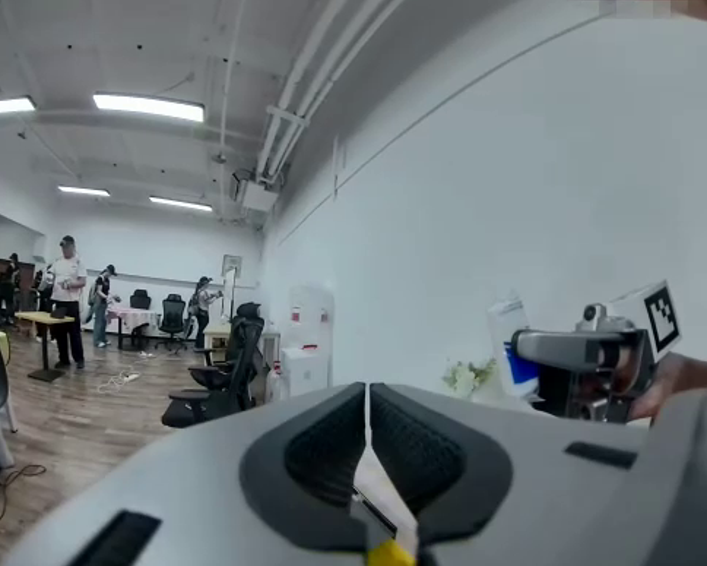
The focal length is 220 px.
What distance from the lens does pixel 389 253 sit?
1109mm

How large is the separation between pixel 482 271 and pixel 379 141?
1.102 meters

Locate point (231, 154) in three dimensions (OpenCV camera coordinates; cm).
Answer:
(-190.4, -198.6, 288.7)

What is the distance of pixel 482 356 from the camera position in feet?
2.108

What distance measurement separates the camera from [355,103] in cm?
163.1

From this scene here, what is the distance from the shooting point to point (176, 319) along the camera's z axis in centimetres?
405.7

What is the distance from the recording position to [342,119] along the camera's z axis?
6.012 ft

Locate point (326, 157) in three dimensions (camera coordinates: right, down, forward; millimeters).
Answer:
(-282, -1288, 2066)

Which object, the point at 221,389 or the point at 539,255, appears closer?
the point at 539,255

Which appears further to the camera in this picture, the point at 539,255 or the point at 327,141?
the point at 327,141

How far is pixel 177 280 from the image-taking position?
4.360 metres

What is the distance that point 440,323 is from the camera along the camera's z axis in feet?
2.643

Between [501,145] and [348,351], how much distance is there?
4.314ft

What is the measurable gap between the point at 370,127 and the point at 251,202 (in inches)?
111.46

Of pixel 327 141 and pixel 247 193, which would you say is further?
pixel 247 193

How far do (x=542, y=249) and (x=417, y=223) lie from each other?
54.6 cm

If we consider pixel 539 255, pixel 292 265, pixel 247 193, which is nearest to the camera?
pixel 539 255

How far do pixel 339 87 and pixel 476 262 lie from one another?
2.609m

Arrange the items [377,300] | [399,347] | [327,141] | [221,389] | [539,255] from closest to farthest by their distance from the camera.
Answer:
[539,255] → [399,347] → [377,300] → [221,389] → [327,141]

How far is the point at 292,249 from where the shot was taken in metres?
2.661

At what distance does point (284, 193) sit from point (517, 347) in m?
3.996

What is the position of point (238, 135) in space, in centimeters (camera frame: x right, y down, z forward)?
(-163.2, -207.6, 256.7)

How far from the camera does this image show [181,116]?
57.29 inches
